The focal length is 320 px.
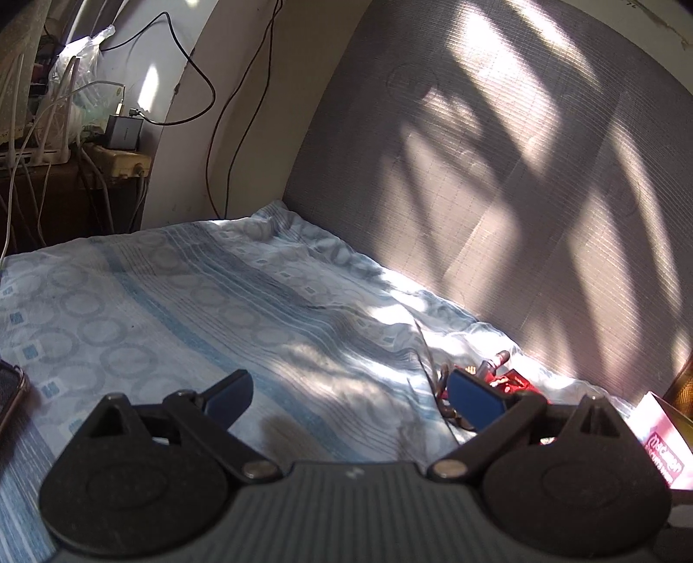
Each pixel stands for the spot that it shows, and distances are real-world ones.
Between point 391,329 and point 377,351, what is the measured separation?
0.056 metres

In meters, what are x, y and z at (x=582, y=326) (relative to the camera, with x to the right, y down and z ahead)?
(0.346, 0.044, 0.403)

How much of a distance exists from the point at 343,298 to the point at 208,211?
0.343 m

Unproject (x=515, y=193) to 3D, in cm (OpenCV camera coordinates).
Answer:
(22.2, -14.4, 39.2)

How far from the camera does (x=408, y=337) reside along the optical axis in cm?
30.7

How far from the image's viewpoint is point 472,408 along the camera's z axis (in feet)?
0.371

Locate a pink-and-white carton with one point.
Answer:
[663, 446]

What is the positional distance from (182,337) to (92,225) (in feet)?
1.271

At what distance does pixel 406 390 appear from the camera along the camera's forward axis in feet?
0.762

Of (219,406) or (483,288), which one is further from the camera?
(483,288)

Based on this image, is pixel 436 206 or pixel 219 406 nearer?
pixel 219 406

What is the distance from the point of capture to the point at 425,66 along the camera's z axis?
0.374m

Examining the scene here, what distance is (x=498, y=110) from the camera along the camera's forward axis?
0.364 m

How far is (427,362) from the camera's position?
27.0 cm

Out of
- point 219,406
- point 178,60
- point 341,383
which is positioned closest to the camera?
point 219,406

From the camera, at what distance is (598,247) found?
1.199 feet

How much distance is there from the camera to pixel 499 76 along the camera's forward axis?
1.132 ft

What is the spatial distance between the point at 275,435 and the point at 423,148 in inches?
16.13
